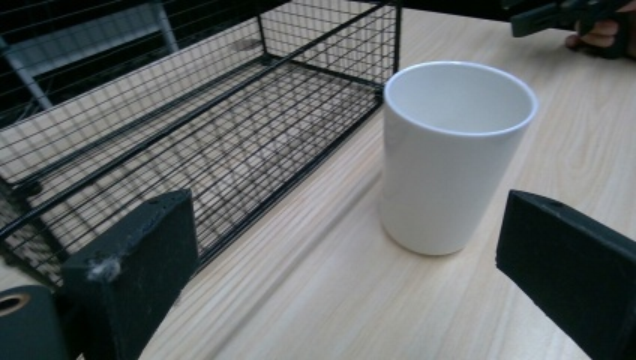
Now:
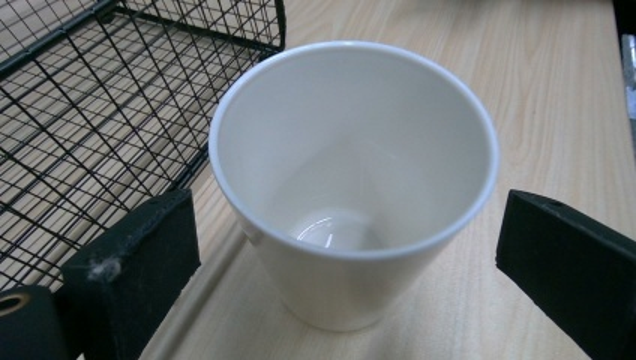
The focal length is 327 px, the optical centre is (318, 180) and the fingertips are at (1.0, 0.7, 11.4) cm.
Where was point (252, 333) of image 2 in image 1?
[363, 250]
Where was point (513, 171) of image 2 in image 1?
[573, 183]
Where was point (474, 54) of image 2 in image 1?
[547, 102]
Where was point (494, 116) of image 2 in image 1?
[560, 144]
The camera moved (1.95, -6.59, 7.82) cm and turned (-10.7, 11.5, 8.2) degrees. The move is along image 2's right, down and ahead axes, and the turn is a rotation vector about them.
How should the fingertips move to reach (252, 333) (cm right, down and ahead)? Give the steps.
Match in image 1: (363, 250)
Lens distortion: small
Without the rotation = (363, 250) rotated by (10.7, -11.5, -8.2) degrees = (302, 185)
Parallax in y = 185 − 333 = -148 px
Pixels from centre = 185 − 180 = 5 px
Depth = (focal length × move down − pixels from centre × move ahead) / parallax = (327 × (-6.59) − 5 × 7.82) / (-148) = (-2154.93 − 39.1) / (-148) = -2194.03 / (-148) = 14.8 cm
Right of the camera = (x − centre x) × depth / focal length = (252 − 318) × 14.8 / 327 = -3.0 cm
Down from the camera = (y − centre y) × depth / focal length = (333 − 180) × 14.8 / 327 = 6.9 cm
From the fingertips = (right, down, depth) − fingertips = (-3.0, 6.9, 14.8) − (1.0, 0.7, 11.4) = (-4.0, 6.2, 3.4) cm
Between the fingers? no
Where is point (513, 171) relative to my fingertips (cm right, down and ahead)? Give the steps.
Match in image 1: (573, 183)
Lens distortion: small
Without the rotation = (573, 183) rotated by (10.7, -11.5, -8.2) degrees = (479, 96)
Parallax in y = 96 − 171 = -75 px
Pixels from centre = 96 − 180 = -84 px
Depth = (focal length × move down − pixels from centre × move ahead) / parallax = (327 × (-6.59) − (-84) × 7.82) / (-75) = (-2154.93 − (-656.88)) / (-75) = -1498.05 / (-75) = 20.0 cm
Right of the camera = (x − centre x) × depth / focal length = (513 − 318) × 20.0 / 327 = 11.9 cm
Down from the camera = (y − centre y) × depth / focal length = (171 − 180) × 20.0 / 327 = -0.6 cm
From the fingertips = (right, down, depth) − fingertips = (11.9, -0.6, 20.0) − (1.0, 0.7, 11.4) = (10.9, -1.3, 8.6) cm
Between the fingers? no
